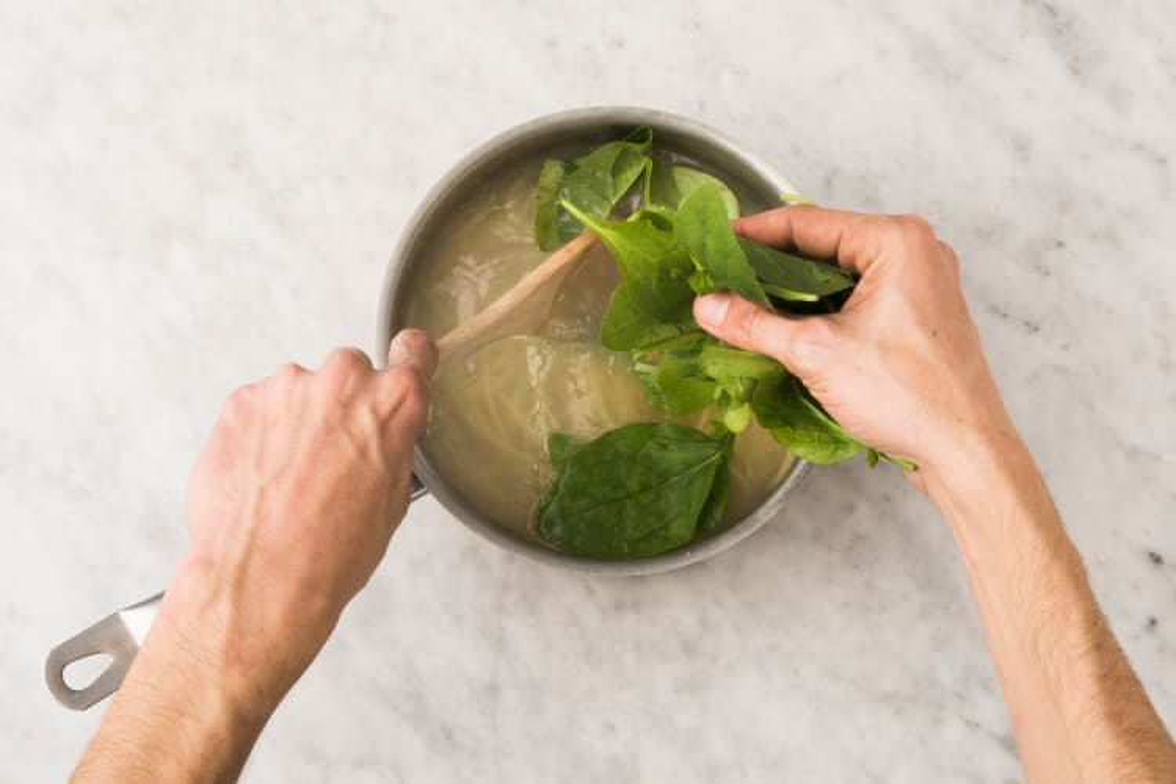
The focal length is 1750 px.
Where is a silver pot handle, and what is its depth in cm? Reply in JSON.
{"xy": [118, 643], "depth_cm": 72.6}
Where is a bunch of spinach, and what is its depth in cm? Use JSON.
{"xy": [676, 350], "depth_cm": 74.0}
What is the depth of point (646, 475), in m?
0.758
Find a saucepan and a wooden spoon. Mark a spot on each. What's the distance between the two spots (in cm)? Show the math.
Saucepan: at (391, 320), depth ~ 75.4 cm
Wooden spoon: at (516, 304), depth ~ 76.1 cm
Offset across the image ~ 5.4 cm
Depth offset = 76.1 - 75.4 = 0.7 cm
Total distance = sqrt(offset across the image**2 + depth offset**2) = sqrt(5.4**2 + 0.7**2) = 5.4 cm
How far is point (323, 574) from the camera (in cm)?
70.0
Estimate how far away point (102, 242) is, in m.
0.863
